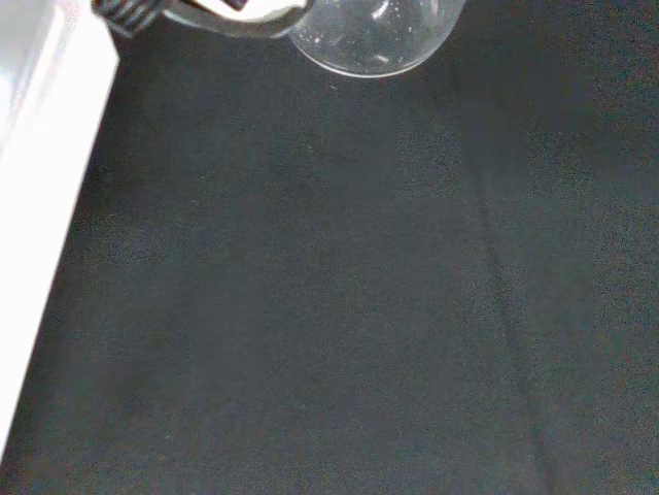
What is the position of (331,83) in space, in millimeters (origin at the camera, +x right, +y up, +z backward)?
(-1, 90, -343)

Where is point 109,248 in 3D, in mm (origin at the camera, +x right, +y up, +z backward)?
(-105, 0, -299)

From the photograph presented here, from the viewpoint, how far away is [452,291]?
1.015ft

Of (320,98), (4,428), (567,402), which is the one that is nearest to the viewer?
(4,428)

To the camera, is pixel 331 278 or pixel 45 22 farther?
pixel 331 278

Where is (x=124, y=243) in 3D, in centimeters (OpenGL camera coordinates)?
(-9.9, 0.2, -30.1)

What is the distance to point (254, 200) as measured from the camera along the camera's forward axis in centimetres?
31.5

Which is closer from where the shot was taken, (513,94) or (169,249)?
(169,249)

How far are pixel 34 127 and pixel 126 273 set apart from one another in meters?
0.08

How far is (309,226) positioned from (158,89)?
0.11 metres

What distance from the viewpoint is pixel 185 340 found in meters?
0.29

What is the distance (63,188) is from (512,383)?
0.23m

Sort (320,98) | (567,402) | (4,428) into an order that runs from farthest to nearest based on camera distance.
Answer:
(320,98), (567,402), (4,428)

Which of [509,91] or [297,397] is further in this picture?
[509,91]

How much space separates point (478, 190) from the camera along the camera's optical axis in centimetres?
32.9

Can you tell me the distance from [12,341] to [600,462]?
0.854 feet

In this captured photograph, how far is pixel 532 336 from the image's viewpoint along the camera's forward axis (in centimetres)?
30.6

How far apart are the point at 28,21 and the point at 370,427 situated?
0.23 metres

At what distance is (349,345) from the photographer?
295 mm

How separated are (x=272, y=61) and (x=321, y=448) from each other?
0.666ft

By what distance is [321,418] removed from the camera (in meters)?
0.28

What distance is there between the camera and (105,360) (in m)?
0.28

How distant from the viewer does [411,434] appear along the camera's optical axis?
28.4 centimetres
